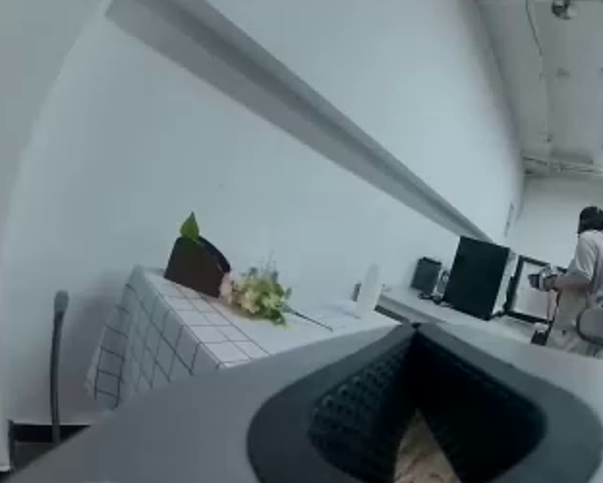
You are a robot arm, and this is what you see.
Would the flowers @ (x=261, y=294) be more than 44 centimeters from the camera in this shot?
Yes.
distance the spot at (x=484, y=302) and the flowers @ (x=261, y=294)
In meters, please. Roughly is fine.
About 1.44 meters.
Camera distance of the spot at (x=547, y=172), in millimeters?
About 3620 millimeters.
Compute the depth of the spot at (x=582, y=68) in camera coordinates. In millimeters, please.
About 1593 millimeters.
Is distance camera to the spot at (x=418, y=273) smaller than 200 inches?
Yes.
